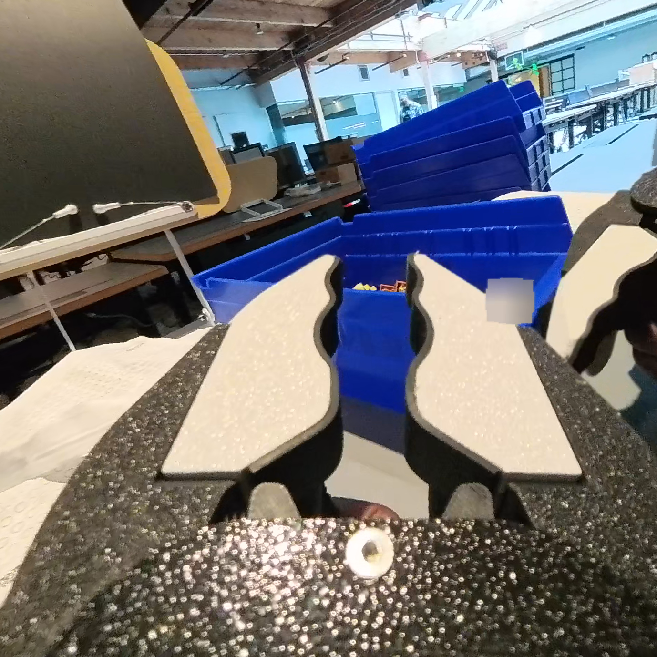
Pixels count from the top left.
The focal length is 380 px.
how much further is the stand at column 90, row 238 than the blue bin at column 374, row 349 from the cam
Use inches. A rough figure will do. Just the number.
8
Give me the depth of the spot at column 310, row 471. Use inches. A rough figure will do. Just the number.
3
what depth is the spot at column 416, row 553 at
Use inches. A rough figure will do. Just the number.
2
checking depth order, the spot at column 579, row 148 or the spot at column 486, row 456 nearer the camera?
spot at column 486, row 456
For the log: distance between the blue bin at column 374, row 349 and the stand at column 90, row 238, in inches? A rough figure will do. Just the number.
14
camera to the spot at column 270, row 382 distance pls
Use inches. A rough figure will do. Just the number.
3
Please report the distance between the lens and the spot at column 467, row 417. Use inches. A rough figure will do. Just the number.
3
